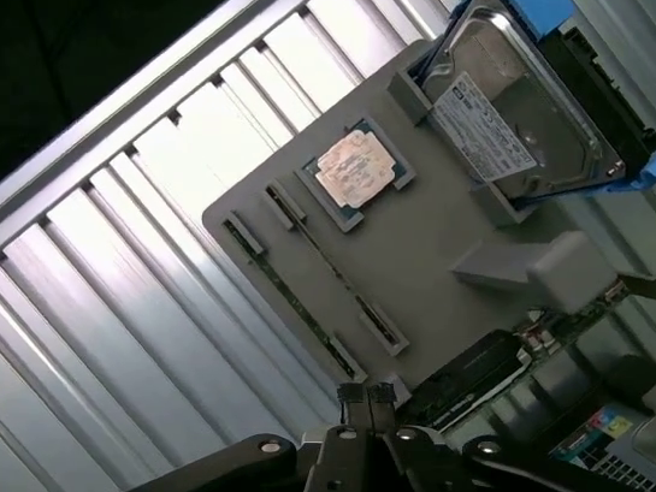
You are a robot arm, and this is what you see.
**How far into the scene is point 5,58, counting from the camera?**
About 1124 mm

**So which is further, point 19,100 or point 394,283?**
Point 19,100

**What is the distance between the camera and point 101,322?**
About 340 mm

